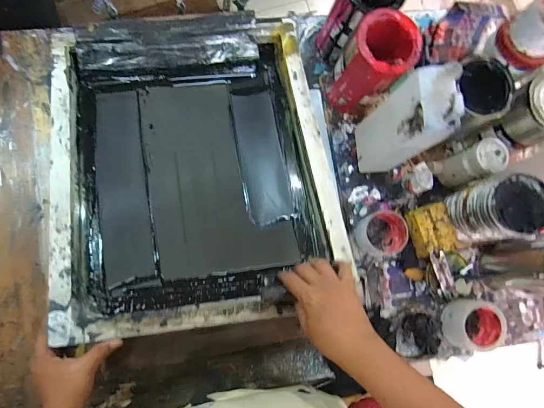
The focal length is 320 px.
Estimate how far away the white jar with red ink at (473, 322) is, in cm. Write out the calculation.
Edge pixels: (440, 325), (507, 325)
Actual size: about 13.0 cm
Size in pixels = 507 - 440 = 67 px
Depth = focal length * actual size / size in pixels = 320 * 13.0 / 67 = 62.1 cm
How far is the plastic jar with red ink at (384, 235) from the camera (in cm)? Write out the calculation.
Edge pixels: (352, 235), (409, 235)
Actual size: about 11.0 cm
Size in pixels = 409 - 352 = 57 px
Depth = focal length * actual size / size in pixels = 320 * 11.0 / 57 = 61.8 cm
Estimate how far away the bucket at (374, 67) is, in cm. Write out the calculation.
Edge pixels: (398, 10), (342, 114)
Actual size: about 21.9 cm
Size in pixels = sqrt((398 - 342)^2 + (114 - 10)^2) = 118 px
Depth = focal length * actual size / size in pixels = 320 * 21.9 / 118 = 59.4 cm
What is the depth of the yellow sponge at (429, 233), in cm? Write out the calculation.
Edge pixels: (429, 203), (446, 252)
Actual size: about 10.0 cm
Size in pixels = sqrt((446 - 429)^2 + (252 - 203)^2) = 52 px
Depth = focal length * actual size / size in pixels = 320 * 10.0 / 52 = 61.5 cm
